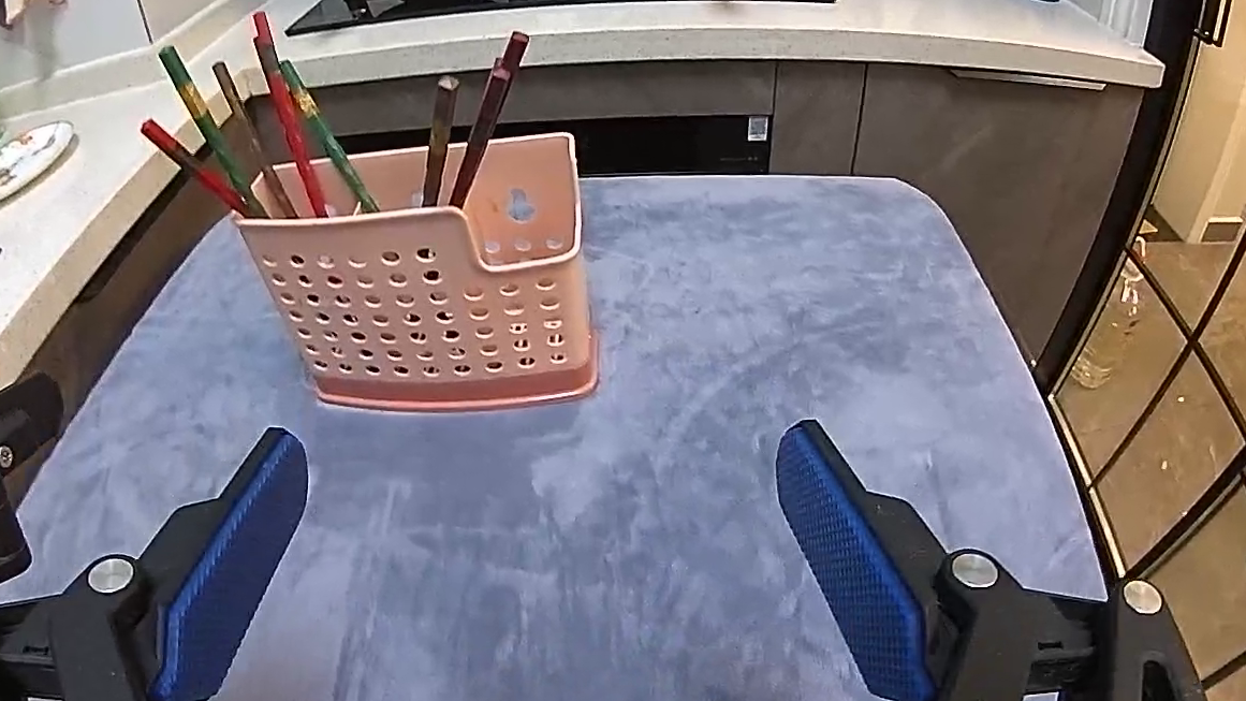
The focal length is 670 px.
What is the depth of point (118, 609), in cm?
6.4
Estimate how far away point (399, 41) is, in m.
0.769
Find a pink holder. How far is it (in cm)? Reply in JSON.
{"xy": [406, 306], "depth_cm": 35.0}
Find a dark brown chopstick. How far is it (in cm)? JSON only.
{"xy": [429, 194], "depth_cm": 30.4}
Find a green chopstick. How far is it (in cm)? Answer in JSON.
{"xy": [166, 54], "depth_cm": 26.1}
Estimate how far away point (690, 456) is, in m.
0.349
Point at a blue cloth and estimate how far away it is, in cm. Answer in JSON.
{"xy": [542, 680], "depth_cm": 26.0}
